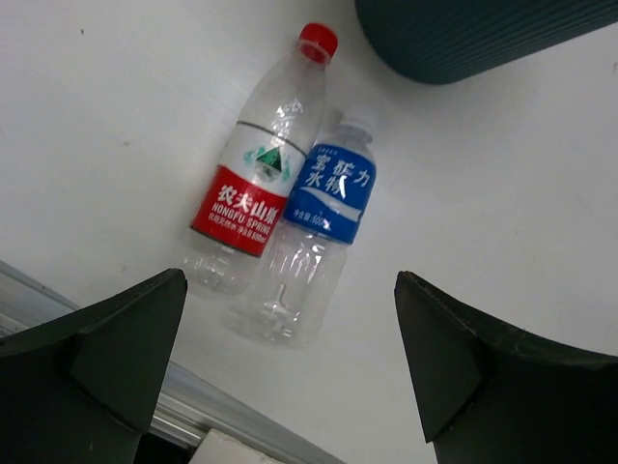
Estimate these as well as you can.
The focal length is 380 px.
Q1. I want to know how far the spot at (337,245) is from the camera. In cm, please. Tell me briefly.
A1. Maybe 36.2 cm.

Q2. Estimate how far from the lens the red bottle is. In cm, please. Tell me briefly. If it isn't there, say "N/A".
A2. It's 28.1 cm away.

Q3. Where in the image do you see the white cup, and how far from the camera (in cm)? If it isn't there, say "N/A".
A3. N/A

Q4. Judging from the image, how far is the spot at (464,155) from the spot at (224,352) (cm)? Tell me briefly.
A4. I'd say 30.8 cm.

